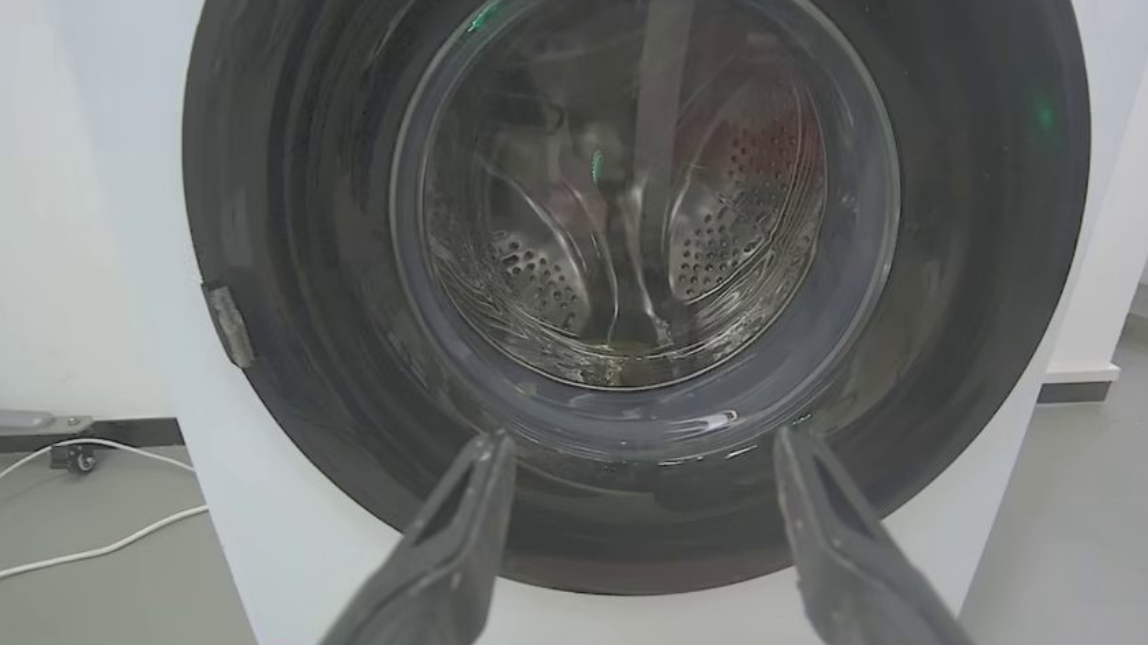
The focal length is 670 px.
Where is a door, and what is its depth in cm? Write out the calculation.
Position in the image: (308, 277)
Edges: (199, 266), (1066, 266)
Apparent size = 1066 - 199 = 867 px
Real size ≈ 49.0 cm
Depth = focal length × real size / apparent size = 670 × 49.0 / 867 = 37.9 cm
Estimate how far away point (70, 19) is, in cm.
31.5
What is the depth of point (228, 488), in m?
0.457
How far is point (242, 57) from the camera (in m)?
0.316
